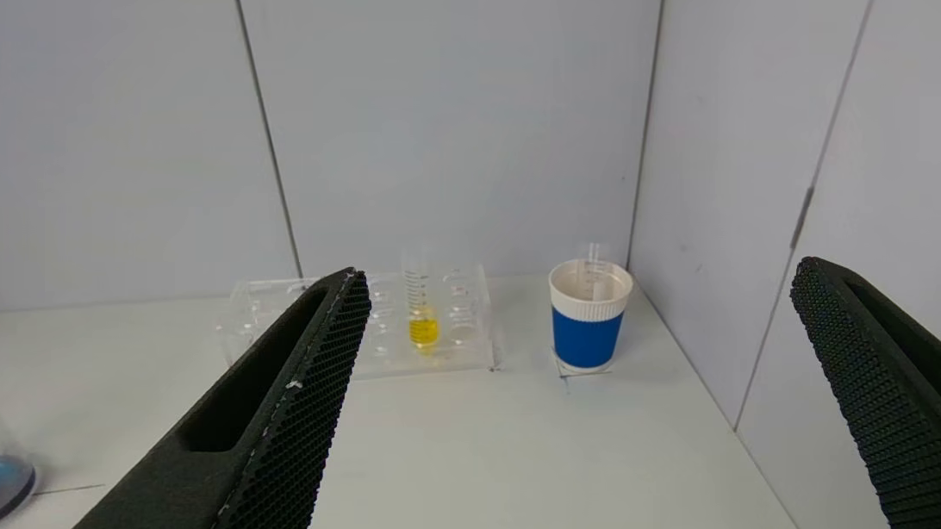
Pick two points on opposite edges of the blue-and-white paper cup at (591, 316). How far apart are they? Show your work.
Real size ≈ 6.3 cm
Edges: (552, 313), (622, 320)
Size in the image = √((622 − 552)² + (320 − 313)²) = 70 px
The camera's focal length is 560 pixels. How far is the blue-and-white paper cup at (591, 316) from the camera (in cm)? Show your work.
Distance from the camera = focal length × real size / size in the image = 560 × 6.3 / 70 = 50.4 cm
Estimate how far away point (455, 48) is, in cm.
54.4
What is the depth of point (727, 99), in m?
0.46
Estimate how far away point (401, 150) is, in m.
0.59
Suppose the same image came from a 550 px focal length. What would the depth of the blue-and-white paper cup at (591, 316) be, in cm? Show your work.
Distance from the camera = focal length × real size / size in the image = 550 × 6.3 / 70 = 49.5 cm
